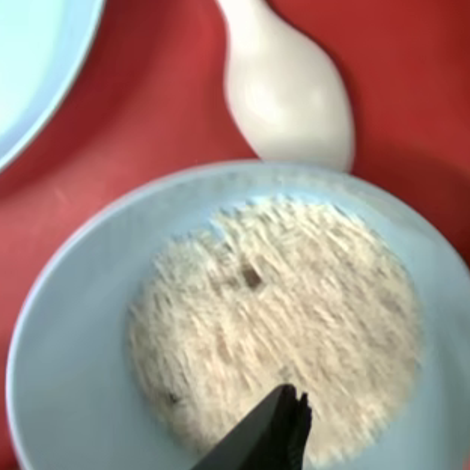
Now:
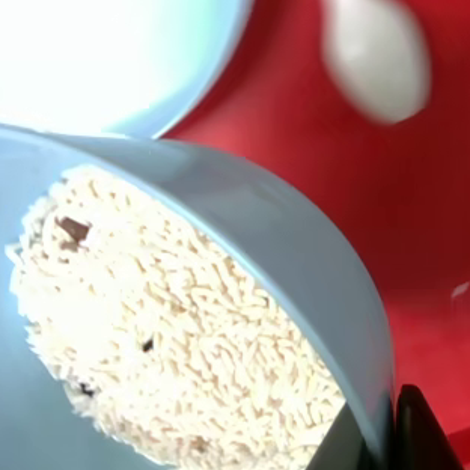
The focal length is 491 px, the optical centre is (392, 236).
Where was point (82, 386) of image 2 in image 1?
out of view
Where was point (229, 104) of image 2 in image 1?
[82, 163]
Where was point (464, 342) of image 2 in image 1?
out of view
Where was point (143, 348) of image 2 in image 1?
out of view
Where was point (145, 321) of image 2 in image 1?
out of view
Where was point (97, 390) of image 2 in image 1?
out of view
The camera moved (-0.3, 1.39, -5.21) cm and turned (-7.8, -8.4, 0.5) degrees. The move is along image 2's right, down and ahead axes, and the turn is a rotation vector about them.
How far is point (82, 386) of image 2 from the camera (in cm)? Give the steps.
Match in image 1: out of view, so can't triangulate
Estimated depth ≈ 12.1 cm
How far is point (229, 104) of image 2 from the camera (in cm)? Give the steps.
Match in image 1: (82, 163)
Lens distortion: small
Corrected for the turn = (82, 163) rotated by (7.8, 8.4, -0.5) degrees = (167, 104)
Parallax in x = 167 - 229 = -62 px
Pixels from centre = 167 - 392 = -225 px
Depth = (focal length * move right - pixels from centre * move ahead) / parallax = (491 * (-0.3) - (-225) * (-5.21)) / (-62) = (-147.3 - 1172.25) / (-62) = -1319.55 / (-62) = 21.3 cm
